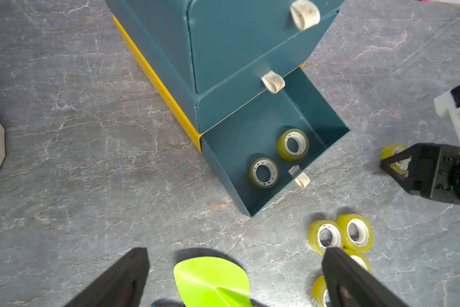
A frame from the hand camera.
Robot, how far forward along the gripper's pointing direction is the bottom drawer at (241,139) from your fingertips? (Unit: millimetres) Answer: The axial distance from the jaws to the bottom drawer at (241,139) is 215 mm.
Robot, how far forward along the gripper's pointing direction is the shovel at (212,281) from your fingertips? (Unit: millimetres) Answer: The axial distance from the jaws to the shovel at (212,281) is 81 mm.
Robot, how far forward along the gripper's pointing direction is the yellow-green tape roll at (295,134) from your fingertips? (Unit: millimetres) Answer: The axial distance from the jaws to the yellow-green tape roll at (295,134) is 217 mm.
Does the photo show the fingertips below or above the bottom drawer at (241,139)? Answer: The fingertips appear below the bottom drawer at (241,139) in the photo.
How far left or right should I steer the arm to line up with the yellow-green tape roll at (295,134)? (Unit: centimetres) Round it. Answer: Lining my fingers up with the yellow-green tape roll at (295,134) takes a sideways move of 10 cm right.
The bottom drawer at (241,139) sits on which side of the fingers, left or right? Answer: From the hand's current position, the bottom drawer at (241,139) is to the right.
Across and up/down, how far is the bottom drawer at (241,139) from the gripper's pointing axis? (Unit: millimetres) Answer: In the tool frame, pointing the fingers straight at the bottom drawer at (241,139) calls for a shift of 16 mm right and 32 mm down.
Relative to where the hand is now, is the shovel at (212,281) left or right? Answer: Aligning the TCP with the shovel at (212,281) requires a shift to the left.
